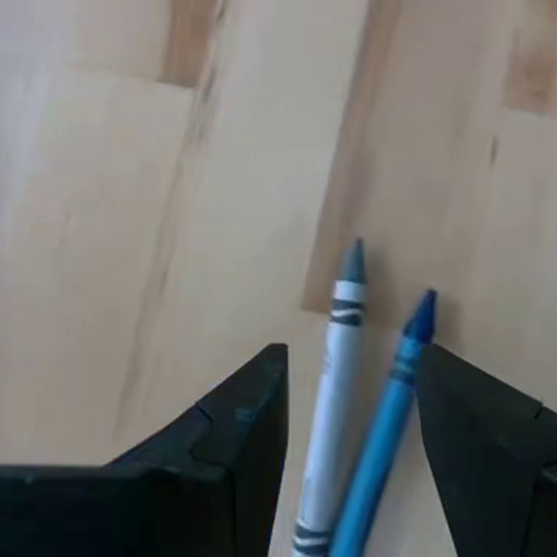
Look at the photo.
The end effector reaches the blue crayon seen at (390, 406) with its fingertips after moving 0.4 inches to the right, 0.8 inches down and 0.7 inches forward.
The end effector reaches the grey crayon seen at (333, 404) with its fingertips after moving 0.2 inches to the left, 0.8 inches down and 0.7 inches forward.
